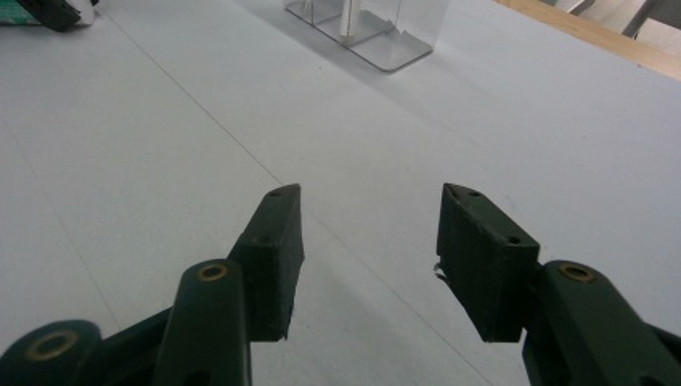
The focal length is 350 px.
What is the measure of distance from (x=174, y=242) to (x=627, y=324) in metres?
0.163

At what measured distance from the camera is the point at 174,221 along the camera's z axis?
16.9 centimetres

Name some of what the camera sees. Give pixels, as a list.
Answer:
- clear plastic organizer (362, 28)

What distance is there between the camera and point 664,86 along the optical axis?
27.0 cm

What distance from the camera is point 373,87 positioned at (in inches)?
9.52

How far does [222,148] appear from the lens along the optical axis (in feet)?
0.652

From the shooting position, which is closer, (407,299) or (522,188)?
(407,299)

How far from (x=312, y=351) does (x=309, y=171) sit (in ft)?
0.306

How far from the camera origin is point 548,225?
0.183m

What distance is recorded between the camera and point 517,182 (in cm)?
19.9

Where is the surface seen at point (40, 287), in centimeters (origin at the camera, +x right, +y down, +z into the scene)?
(-12.5, 3.9, 14.5)

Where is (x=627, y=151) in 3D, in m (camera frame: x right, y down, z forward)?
(0.185, -0.027, 0.222)

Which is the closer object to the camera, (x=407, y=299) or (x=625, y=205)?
(x=407, y=299)

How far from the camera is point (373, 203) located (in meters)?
0.183

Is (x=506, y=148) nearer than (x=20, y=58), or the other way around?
(x=506, y=148)

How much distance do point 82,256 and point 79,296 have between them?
0.019 m

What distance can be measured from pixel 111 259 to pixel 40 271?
0.091ft

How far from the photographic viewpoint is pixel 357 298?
0.498 ft
